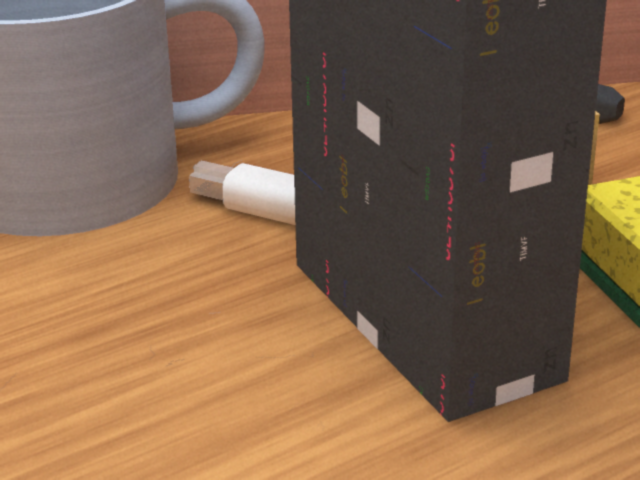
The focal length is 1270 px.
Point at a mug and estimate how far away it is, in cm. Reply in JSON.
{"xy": [100, 108], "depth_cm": 41.1}
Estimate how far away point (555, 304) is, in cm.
33.3
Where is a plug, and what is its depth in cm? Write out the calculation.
Pixel: (247, 189)
Opposite edges: (239, 210), (250, 165)
Size in the image = √((250 - 239)² + (210 - 165)²) = 46 px
Real size ≈ 1.6 cm
Depth = focal length · real size / size in the image = 1270 · 1.6 / 46 = 44.2 cm
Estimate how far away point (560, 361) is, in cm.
34.4
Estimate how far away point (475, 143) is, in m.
0.296
